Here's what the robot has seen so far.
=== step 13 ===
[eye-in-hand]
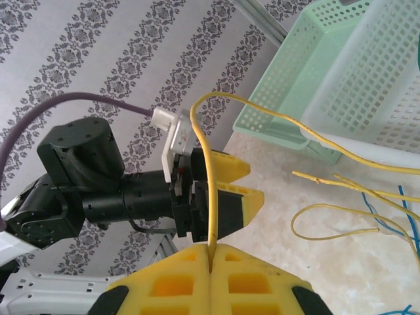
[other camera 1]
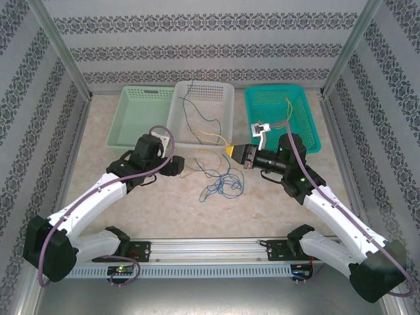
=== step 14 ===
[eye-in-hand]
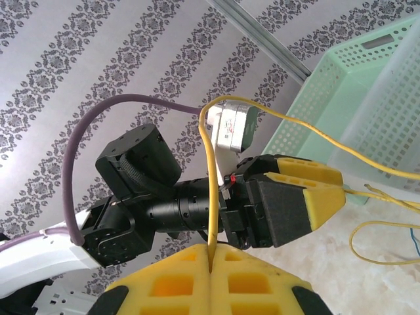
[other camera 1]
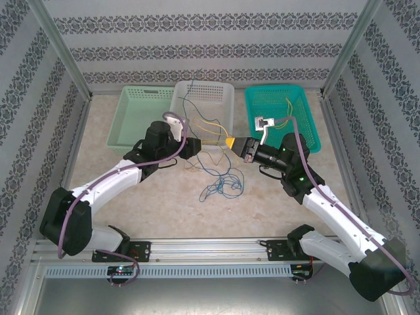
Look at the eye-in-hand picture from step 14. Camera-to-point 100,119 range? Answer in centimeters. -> 69.5 cm
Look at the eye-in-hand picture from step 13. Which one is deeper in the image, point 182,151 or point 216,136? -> point 216,136
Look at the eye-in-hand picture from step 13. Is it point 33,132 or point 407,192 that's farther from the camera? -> point 33,132
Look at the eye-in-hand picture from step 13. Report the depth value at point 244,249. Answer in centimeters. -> 49.3 cm
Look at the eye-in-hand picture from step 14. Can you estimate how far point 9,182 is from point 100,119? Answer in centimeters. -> 27.1 cm
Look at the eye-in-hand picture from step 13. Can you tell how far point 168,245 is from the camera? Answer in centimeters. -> 75.8 cm
